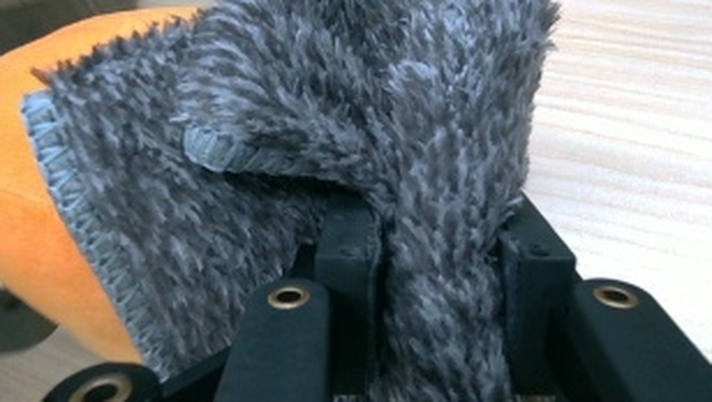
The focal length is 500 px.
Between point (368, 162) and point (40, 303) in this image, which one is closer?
point (368, 162)

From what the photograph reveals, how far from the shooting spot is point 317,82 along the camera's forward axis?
89mm

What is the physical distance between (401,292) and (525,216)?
26 millimetres

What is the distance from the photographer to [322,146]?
0.087 m

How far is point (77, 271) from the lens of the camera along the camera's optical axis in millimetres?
102

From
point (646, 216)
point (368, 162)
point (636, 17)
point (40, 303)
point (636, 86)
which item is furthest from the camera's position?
point (636, 17)

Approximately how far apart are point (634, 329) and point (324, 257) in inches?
1.71

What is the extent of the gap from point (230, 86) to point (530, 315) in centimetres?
6.1

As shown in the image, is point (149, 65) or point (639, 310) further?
point (149, 65)

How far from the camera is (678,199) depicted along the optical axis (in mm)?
195

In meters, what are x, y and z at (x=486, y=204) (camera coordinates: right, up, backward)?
(0.021, -0.001, -0.081)

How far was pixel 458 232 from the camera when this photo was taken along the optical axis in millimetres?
80

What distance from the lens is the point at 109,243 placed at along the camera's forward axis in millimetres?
93

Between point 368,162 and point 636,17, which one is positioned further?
point 636,17

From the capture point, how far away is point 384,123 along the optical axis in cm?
8.8

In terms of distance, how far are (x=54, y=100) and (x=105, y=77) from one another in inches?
0.40

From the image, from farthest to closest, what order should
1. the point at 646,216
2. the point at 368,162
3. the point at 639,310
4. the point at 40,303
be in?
the point at 646,216 → the point at 40,303 → the point at 368,162 → the point at 639,310

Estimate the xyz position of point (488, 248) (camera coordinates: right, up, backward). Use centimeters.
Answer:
(2.2, -0.8, -8.2)

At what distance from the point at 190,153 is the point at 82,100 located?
0.025 meters

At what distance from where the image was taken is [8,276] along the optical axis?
0.374 ft

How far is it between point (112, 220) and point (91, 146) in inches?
0.55

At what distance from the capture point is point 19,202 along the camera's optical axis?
0.103 meters

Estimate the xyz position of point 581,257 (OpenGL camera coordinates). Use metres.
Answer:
(0.086, -0.022, -0.189)
